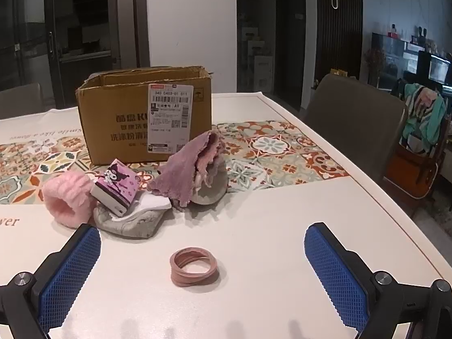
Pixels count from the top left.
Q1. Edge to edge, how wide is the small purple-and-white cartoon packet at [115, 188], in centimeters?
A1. 5.1

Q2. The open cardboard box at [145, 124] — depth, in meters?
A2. 0.419

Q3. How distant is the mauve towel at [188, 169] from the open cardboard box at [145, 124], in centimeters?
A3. 14.0

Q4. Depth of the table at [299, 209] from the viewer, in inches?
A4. 12.9

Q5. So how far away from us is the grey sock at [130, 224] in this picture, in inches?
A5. 11.1

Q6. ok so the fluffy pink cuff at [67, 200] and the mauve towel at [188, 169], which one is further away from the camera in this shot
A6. mauve towel

